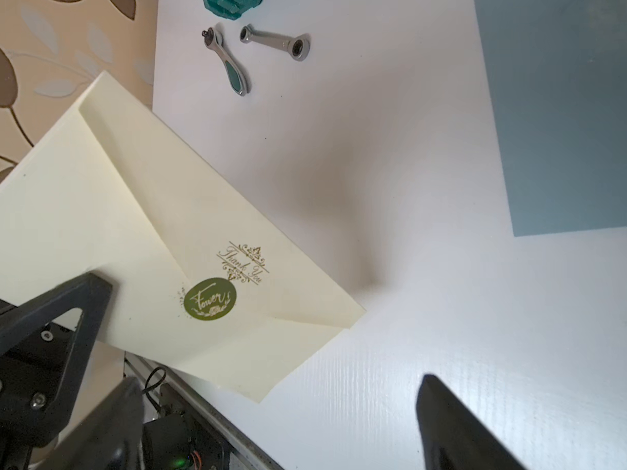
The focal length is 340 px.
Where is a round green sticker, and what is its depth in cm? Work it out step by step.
Position in the image: (210, 299)
Opposite edges: (188, 313), (233, 286)
Span in pixels = √((233 − 188)² + (313 − 286)²) = 52 px
Real span ≈ 3.1 cm
Depth = focal length × real span ÷ span in pixels = 340 × 3.1 ÷ 52 = 20.3 cm
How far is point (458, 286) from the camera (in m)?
0.234
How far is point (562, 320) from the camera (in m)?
0.191
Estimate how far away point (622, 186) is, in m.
0.175
